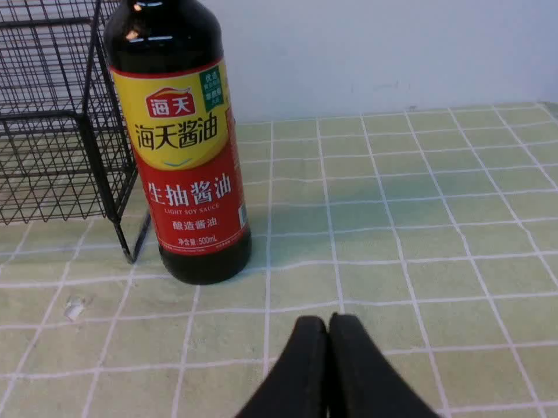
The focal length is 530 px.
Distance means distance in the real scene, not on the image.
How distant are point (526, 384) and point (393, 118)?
0.354 meters

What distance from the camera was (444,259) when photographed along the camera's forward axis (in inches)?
14.75

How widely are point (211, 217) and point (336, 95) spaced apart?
0.290m

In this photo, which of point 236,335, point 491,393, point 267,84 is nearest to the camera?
point 491,393

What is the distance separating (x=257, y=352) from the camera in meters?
0.322

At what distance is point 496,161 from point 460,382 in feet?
0.860

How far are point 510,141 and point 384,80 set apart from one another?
14.7cm

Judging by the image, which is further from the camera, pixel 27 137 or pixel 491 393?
pixel 27 137

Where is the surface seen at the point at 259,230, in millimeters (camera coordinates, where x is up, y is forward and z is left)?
(-18, 426, 16)

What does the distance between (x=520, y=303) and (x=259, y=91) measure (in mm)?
358

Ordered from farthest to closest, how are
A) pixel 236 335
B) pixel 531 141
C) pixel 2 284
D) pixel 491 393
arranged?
pixel 531 141 → pixel 2 284 → pixel 236 335 → pixel 491 393

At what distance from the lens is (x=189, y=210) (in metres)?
0.337

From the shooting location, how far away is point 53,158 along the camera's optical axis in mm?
545

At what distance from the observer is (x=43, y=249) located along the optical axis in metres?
0.431

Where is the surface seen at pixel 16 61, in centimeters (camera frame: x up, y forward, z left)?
(15.2, 56.6, 27.0)

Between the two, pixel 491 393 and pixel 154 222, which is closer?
pixel 491 393

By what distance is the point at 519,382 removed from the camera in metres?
0.284

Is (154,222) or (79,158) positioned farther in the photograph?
(79,158)

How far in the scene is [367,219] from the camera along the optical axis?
1.395 feet

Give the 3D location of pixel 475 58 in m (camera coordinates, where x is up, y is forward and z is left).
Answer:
(0.159, 0.552, -0.208)

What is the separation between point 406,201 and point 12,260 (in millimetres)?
317

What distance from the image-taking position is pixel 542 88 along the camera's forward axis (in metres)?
0.567

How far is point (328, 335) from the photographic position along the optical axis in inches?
4.04
